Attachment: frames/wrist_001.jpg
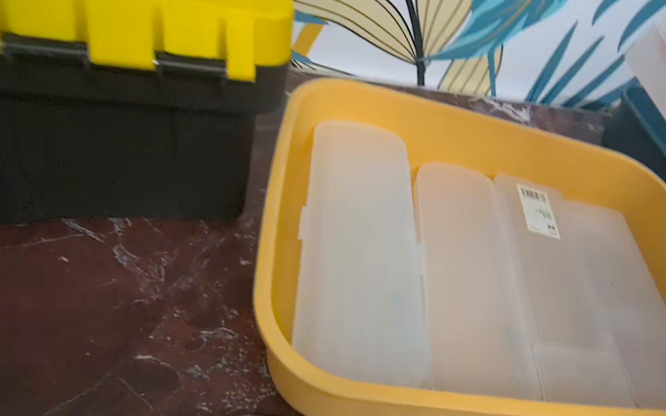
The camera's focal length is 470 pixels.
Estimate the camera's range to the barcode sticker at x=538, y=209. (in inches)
15.3 in

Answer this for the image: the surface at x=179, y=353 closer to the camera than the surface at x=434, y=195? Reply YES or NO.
YES

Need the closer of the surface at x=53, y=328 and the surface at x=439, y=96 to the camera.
the surface at x=53, y=328

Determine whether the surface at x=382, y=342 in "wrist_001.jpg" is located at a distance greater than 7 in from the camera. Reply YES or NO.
YES

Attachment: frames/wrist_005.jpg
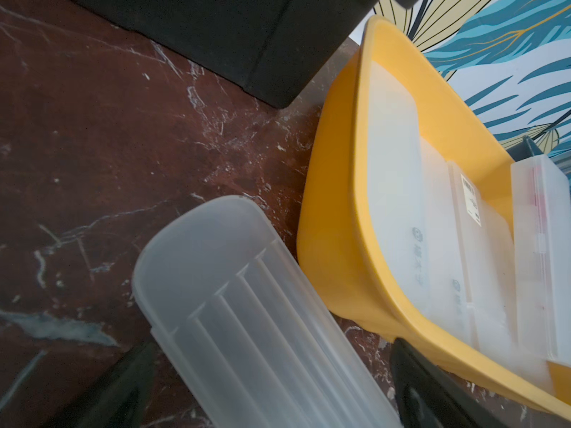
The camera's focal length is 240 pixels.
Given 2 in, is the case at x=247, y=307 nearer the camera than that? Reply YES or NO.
NO

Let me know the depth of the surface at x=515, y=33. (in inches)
15.4 in

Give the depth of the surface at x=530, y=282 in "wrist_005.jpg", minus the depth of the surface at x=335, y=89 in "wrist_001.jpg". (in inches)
-4.8 in

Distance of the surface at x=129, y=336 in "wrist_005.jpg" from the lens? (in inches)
4.0 in

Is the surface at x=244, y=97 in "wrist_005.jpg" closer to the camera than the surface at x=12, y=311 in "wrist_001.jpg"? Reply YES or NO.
YES

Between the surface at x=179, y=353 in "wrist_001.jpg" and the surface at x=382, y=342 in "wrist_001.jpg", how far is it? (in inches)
4.6 in

